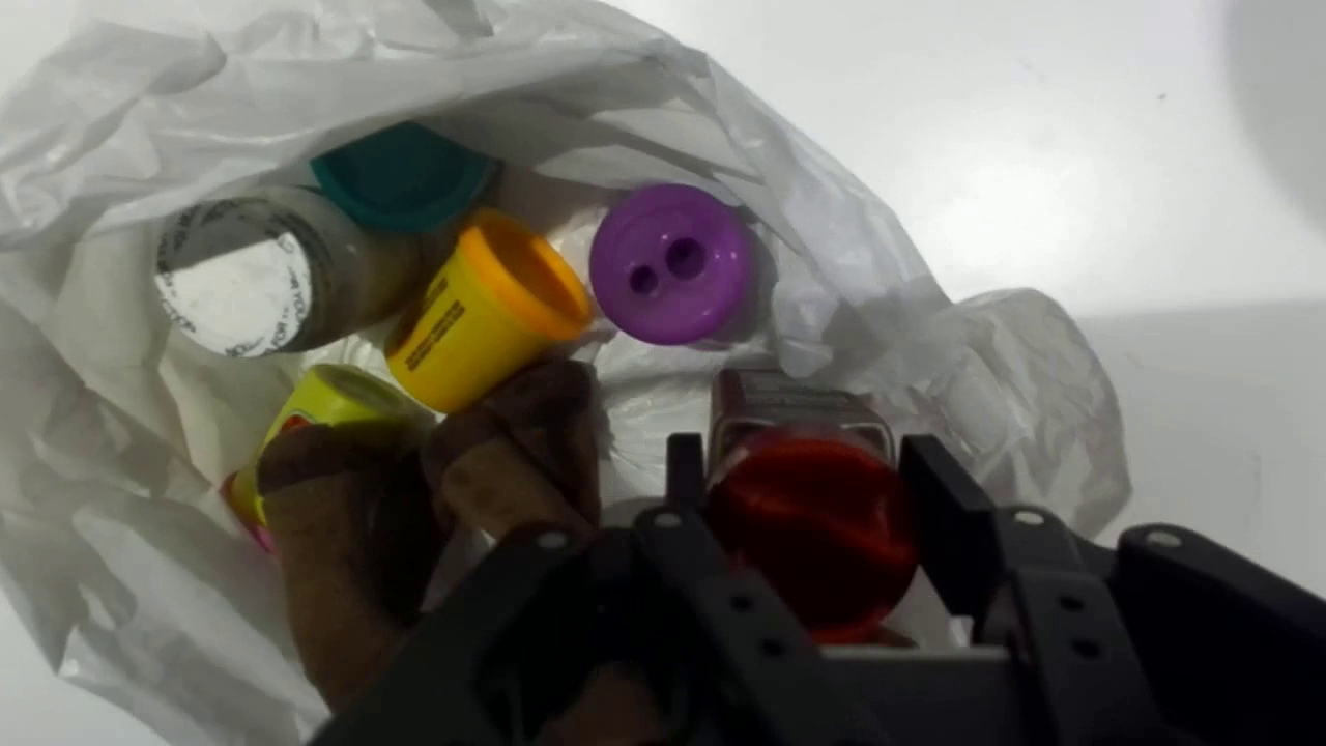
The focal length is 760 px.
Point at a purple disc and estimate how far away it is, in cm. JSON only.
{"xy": [669, 232], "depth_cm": 20.7}
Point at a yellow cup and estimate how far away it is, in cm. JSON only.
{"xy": [450, 346], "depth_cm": 23.3}
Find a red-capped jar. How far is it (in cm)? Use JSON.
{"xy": [814, 538], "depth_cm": 15.1}
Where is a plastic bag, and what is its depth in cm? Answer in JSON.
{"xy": [115, 146], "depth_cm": 15.0}
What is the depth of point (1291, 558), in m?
0.29
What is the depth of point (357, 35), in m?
0.16
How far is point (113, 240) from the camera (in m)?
0.20
